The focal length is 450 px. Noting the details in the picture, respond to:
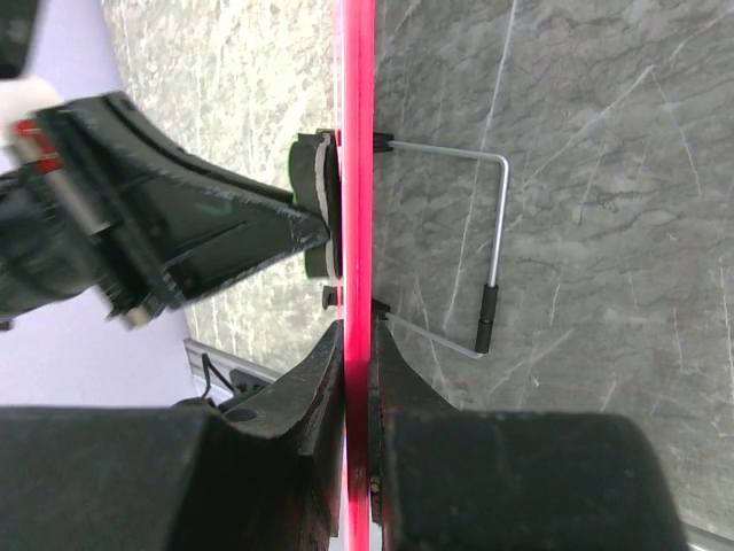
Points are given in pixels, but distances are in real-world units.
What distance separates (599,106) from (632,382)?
164mm

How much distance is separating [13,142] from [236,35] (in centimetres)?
35.6

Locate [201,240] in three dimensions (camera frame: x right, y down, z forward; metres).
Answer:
(-0.086, -0.016, 0.220)

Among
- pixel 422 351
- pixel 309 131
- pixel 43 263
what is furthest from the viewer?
pixel 309 131

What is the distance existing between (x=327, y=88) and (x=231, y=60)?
164 millimetres

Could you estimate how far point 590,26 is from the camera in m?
0.236

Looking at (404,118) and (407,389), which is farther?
(404,118)

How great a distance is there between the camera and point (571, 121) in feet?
0.841

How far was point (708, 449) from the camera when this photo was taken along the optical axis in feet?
0.825

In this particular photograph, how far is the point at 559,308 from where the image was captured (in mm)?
293

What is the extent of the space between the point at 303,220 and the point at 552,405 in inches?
8.64

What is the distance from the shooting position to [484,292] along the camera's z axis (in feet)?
1.082

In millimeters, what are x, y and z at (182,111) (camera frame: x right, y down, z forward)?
(-261, -218, 604)

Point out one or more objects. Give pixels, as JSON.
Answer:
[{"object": "wire stand leg", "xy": [496, 248]}]

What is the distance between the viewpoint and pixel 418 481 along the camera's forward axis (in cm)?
3.0

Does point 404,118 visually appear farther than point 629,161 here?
Yes

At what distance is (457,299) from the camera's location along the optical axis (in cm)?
35.2

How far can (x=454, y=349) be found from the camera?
0.367 metres
